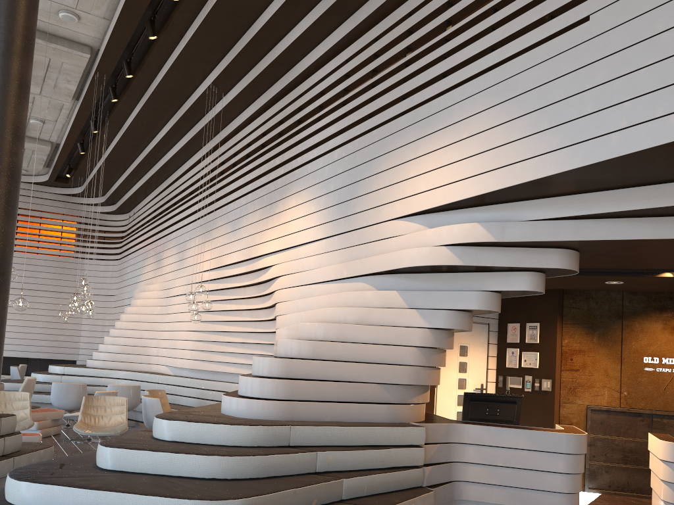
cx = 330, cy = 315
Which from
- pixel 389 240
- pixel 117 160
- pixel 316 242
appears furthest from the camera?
pixel 117 160

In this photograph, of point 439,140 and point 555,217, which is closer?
point 555,217

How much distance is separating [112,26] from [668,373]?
29.0 ft

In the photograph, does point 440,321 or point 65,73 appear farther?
point 65,73

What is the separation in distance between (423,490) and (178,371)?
760cm

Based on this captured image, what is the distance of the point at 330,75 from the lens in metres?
7.41

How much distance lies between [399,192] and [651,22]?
2.54 meters

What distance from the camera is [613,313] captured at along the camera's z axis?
7328 mm

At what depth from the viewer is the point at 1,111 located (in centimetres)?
545

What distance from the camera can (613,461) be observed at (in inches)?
284

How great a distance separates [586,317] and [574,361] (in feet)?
1.92

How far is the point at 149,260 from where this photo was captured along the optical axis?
14.0 meters

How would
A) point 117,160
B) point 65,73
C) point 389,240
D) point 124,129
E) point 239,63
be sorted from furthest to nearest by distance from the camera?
point 117,160, point 124,129, point 65,73, point 239,63, point 389,240

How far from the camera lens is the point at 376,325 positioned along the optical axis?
18.8 feet

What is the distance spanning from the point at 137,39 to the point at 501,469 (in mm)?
7952

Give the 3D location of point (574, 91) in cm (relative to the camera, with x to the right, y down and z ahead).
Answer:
(172, -158, 409)

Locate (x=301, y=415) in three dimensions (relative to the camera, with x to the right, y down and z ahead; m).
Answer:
(-0.24, 0.86, 4.98)

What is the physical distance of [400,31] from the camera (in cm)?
604

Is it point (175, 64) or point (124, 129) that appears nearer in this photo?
point (175, 64)

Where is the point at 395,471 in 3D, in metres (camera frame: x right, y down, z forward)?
(0.55, 1.32, 4.90)

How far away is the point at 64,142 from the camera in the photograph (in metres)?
13.2

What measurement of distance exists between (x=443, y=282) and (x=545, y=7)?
2.37 m

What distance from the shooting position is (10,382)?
11.8 meters
